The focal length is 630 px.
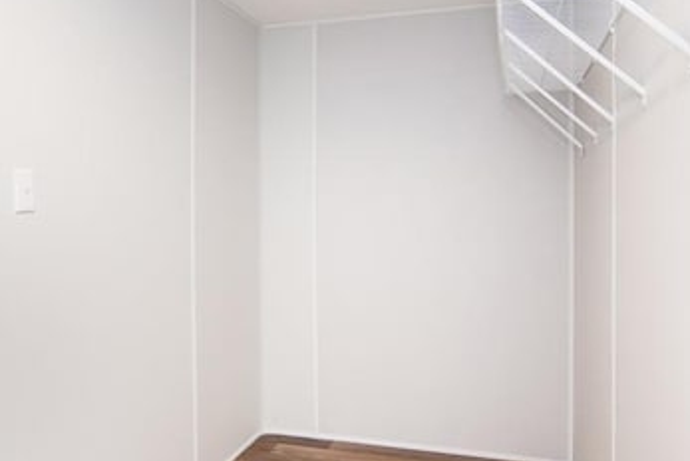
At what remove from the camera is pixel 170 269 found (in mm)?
2645

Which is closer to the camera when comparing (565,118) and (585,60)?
(585,60)

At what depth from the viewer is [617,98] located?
1.89 meters

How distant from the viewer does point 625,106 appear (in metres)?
1.78

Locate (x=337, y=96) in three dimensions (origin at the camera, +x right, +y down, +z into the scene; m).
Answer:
(-0.05, -0.75, 3.54)

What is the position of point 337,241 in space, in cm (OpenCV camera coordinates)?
(-5, 6, 358)

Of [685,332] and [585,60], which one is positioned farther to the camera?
[585,60]

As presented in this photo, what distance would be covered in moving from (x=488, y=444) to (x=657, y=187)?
2.33 meters

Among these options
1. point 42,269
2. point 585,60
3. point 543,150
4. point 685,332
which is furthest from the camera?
point 543,150

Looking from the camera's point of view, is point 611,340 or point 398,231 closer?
point 611,340

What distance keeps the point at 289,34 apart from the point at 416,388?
2.11m

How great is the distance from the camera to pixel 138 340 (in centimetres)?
242

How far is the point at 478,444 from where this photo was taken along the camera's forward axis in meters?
3.44

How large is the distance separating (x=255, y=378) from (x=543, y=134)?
2.06 metres

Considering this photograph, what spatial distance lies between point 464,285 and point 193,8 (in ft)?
6.37

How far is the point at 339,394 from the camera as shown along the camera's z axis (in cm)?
362

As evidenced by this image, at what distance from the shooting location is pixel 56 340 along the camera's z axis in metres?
1.96

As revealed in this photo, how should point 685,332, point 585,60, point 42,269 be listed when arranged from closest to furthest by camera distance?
1. point 685,332
2. point 42,269
3. point 585,60

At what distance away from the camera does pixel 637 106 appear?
1623 mm

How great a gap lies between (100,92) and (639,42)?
1680 millimetres

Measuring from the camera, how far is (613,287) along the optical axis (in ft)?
6.66

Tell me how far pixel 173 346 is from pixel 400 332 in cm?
133

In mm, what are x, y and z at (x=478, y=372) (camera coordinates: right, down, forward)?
(696, 752, 3427)
